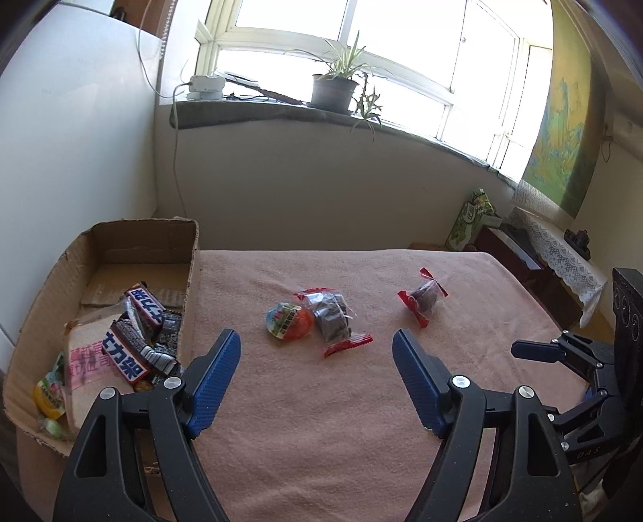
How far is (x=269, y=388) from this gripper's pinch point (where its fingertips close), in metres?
0.098

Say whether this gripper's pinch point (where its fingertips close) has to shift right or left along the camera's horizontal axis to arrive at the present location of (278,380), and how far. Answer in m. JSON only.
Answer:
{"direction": "left", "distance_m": 0.033}

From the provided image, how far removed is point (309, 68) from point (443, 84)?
38.70 inches

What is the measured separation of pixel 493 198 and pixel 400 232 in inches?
22.10

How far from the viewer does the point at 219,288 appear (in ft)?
0.875

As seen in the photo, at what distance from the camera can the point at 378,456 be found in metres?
0.150

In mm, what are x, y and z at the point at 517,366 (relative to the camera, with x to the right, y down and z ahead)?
(274, 137, 234)

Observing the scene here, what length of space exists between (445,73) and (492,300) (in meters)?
1.770

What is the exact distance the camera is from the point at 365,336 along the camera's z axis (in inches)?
9.54

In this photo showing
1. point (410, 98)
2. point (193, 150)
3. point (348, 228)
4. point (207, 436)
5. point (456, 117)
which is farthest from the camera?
point (456, 117)

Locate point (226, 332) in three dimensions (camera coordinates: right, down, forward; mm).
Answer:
(-42, 31, 106)

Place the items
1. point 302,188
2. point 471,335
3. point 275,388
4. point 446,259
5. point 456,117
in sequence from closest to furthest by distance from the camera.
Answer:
point 275,388
point 471,335
point 446,259
point 302,188
point 456,117

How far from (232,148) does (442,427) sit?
0.699 m

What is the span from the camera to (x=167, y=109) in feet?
1.531

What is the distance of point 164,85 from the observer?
43.5 cm

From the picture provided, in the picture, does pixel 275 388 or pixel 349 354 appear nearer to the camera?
pixel 275 388

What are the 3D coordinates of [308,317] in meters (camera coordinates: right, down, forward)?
(-0.008, 0.050, 0.241)

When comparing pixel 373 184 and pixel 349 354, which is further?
pixel 373 184

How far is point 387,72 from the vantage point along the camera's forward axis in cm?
111.9

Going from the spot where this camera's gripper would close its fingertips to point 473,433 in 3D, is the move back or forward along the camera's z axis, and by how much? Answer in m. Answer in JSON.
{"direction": "back", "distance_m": 0.084}

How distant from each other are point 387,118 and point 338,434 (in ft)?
5.448

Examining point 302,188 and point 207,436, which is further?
point 302,188

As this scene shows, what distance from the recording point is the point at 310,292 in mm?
271

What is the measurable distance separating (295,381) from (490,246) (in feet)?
3.328

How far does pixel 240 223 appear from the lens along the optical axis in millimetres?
723

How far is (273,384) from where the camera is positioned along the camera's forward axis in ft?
0.631

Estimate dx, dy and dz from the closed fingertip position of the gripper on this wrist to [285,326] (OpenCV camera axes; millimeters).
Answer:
(-30, 23, 101)
